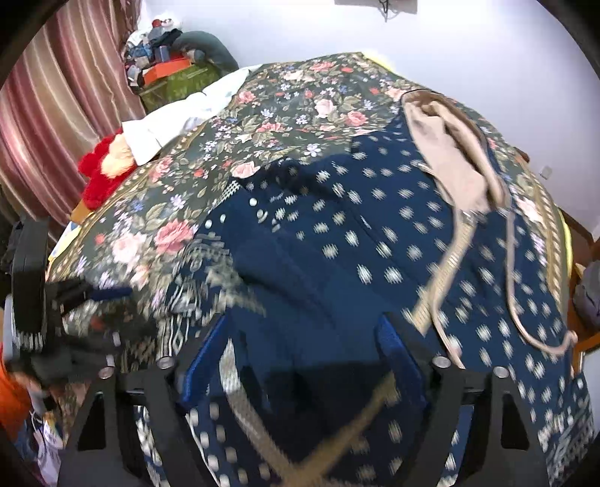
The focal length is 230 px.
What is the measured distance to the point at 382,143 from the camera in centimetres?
21.9

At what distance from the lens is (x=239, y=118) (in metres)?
0.40

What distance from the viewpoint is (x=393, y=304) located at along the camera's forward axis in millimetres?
168

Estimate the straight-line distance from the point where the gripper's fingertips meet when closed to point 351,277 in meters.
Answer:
0.07

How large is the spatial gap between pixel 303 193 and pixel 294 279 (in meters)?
0.09

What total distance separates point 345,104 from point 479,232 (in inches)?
15.31

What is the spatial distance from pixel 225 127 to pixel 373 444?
51.5 cm

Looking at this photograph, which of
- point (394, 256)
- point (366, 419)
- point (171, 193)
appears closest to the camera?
point (366, 419)

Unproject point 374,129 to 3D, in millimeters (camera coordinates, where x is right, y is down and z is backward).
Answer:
(105, -180, -290)

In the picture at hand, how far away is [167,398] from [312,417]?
10.9cm

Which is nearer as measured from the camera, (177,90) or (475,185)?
(475,185)

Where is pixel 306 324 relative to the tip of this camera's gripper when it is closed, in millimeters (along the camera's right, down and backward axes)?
(2, 19, -43)

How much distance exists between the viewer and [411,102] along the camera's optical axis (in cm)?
30.4

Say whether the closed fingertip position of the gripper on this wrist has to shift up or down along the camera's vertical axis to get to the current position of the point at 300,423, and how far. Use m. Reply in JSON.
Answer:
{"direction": "down", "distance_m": 0.078}

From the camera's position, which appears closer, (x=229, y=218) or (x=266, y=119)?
(x=229, y=218)

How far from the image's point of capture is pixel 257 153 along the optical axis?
29.8 centimetres

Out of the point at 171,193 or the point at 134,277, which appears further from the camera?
the point at 171,193

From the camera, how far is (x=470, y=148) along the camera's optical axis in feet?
0.73

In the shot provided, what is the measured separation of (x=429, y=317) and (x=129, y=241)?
14.74 inches

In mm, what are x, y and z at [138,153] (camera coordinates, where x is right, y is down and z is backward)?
(-377, -229, -395)

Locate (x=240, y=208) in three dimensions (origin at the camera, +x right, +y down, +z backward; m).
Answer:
(-0.067, -0.049, -0.242)

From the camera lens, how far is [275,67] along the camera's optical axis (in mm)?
504

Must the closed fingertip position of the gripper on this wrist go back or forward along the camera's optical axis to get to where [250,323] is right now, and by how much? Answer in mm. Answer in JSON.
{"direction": "forward", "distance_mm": 46}

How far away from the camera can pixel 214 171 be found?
31.2 centimetres

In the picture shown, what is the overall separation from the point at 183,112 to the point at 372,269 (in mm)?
592

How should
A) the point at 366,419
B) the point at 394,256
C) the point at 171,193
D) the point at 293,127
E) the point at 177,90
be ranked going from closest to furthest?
the point at 366,419 → the point at 394,256 → the point at 171,193 → the point at 293,127 → the point at 177,90

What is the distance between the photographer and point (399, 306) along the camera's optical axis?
0.549 feet
